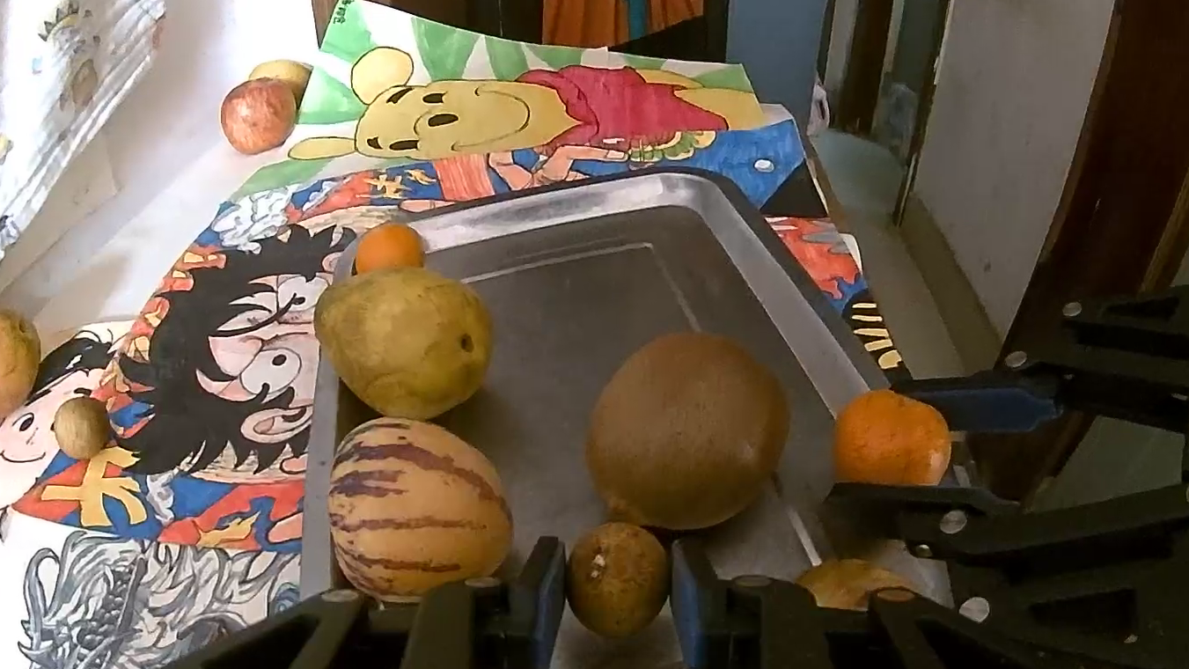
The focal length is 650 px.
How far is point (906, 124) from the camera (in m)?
1.93
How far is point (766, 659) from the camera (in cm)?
7.9
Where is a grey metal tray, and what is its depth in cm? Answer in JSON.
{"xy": [612, 277], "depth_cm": 29.0}
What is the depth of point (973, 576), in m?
0.13
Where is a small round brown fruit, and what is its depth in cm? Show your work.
Position in the image: (616, 580)
Edges: (618, 521), (618, 639)
Span in the image = 639 - 521 = 118 px
Actual span ≈ 2.7 cm
Distance from the camera = focal length · actual span / span in the image = 650 · 2.7 / 118 = 14.9 cm
